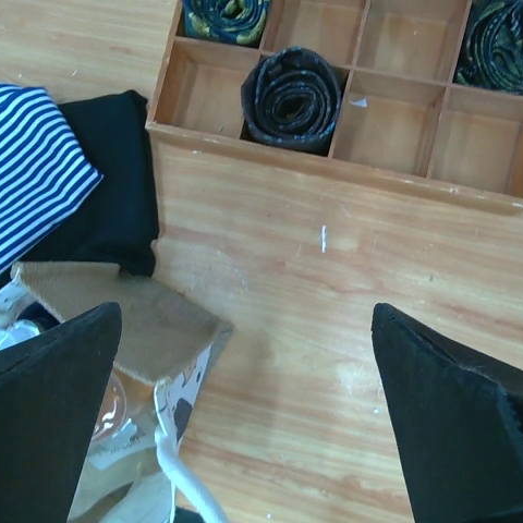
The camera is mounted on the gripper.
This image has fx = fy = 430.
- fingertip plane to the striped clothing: 25 centimetres
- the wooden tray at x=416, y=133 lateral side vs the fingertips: Right
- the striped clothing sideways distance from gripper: Left by 25 centimetres
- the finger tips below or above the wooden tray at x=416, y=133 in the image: Below
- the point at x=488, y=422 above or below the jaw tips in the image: Below
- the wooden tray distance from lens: 41 centimetres
